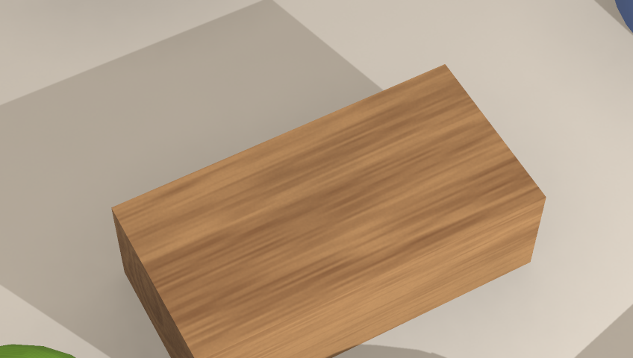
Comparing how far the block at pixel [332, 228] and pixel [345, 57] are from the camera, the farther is pixel [345, 57].
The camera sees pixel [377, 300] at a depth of 383 millimeters.
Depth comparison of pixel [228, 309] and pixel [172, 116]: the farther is pixel [172, 116].
